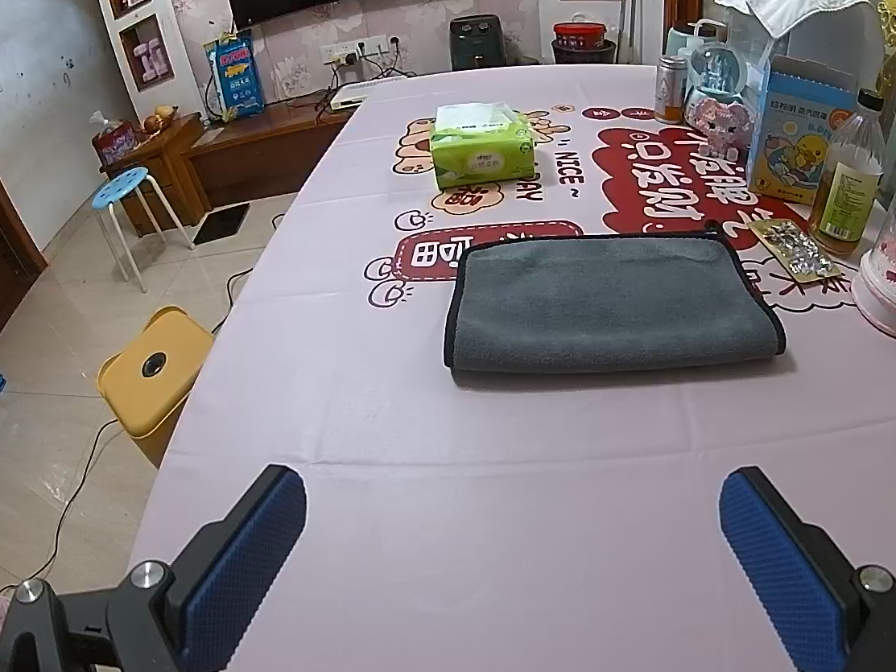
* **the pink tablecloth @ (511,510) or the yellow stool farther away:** the yellow stool
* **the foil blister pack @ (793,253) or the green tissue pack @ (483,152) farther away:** the green tissue pack
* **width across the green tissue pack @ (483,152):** 0.136 meters
